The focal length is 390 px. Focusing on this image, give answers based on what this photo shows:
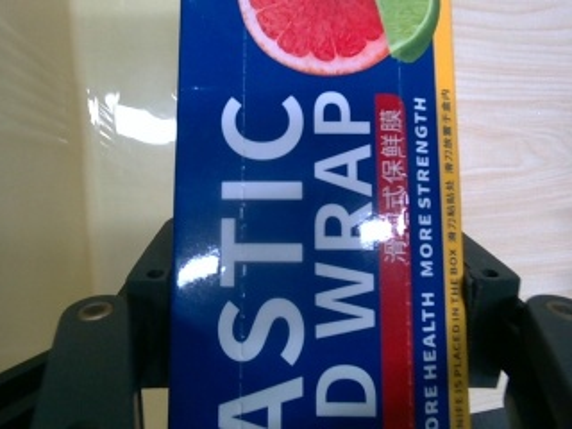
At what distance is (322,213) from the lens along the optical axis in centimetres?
7.1

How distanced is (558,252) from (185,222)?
0.427 m

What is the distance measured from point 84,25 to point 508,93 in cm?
35.2

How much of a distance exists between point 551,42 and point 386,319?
409 millimetres

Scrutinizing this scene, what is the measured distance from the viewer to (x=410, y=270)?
7.2cm

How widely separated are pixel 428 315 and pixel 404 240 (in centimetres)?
1.4

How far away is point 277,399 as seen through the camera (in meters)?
0.069

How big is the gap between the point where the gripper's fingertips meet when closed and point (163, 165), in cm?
19.4

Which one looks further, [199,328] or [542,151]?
[542,151]

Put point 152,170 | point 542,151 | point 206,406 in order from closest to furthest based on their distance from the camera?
1. point 206,406
2. point 152,170
3. point 542,151

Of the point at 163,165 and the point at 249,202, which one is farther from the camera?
the point at 163,165

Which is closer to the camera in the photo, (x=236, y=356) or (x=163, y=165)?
(x=236, y=356)

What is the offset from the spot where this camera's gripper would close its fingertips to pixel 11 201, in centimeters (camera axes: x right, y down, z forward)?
(-12.3, -1.2, 4.6)

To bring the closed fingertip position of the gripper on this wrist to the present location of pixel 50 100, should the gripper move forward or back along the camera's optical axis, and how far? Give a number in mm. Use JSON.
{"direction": "forward", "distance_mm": 100}

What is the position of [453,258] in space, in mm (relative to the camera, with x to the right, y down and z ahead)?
(31, 8, 74)

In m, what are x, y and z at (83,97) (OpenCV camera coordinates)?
(-0.140, -0.081, 0.257)

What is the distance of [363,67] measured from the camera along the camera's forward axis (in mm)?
74

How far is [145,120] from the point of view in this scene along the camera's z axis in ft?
0.892

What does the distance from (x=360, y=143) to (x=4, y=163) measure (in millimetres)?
157

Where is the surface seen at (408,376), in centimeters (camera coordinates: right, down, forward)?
(2.2, 2.9, 7.0)

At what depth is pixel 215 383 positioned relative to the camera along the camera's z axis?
2.70 inches

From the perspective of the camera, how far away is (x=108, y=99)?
0.864ft

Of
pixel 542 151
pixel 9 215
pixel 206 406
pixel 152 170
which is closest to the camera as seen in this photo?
pixel 206 406

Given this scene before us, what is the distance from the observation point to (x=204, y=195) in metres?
0.071

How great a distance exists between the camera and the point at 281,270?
71 mm

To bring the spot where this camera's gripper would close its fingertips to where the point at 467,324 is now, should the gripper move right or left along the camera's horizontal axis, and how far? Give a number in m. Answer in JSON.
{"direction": "right", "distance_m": 0.030}
